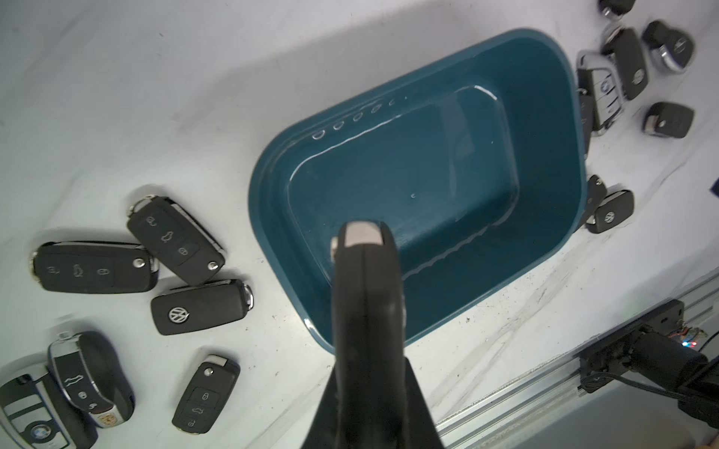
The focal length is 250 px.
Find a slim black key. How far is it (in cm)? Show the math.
Location: (71, 267)
Edge pixels: (94, 242), (94, 293)
Span in pixels = 293 − 242 = 51 px
Physical span ≈ 3.4 cm
Depth = focal length × physical span ÷ span in pixels = 250 × 3.4 ÷ 51 = 16.7 cm
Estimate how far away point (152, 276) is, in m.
0.18
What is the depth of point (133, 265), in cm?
17.6
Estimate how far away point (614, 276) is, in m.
0.35
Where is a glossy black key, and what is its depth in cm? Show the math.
Location: (208, 390)
Edge pixels: (188, 385), (224, 405)
Span in pixels = √((224 − 188)² + (405 − 385)²) = 41 px
Physical span ≈ 3.3 cm
Depth = focal length × physical span ÷ span in pixels = 250 × 3.3 ÷ 41 = 20.1 cm
